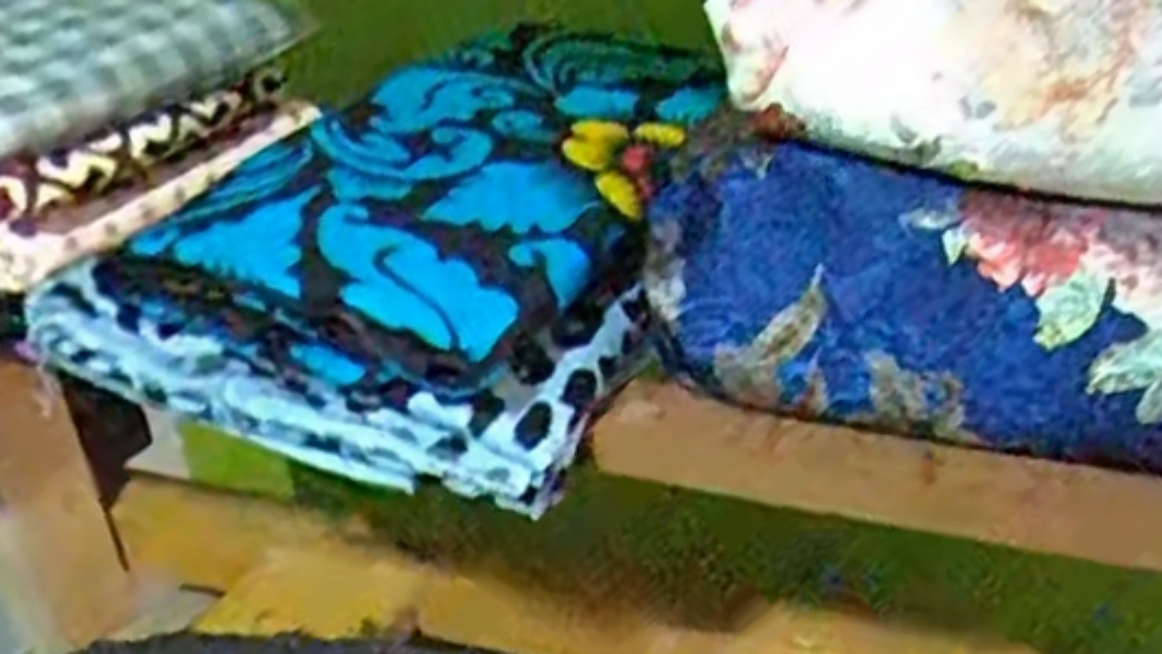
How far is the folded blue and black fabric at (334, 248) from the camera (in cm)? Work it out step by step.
Opposite edges: (25, 299), (574, 461)
Physical span ≈ 23.5 cm
Span in the image = sqrt((574 - 25)^2 + (461 - 299)^2) = 572 px
Focal length ≈ 1370 px
Distance = focal length * physical span / span in the image = 1370 * 23.5 / 572 = 56.3 cm
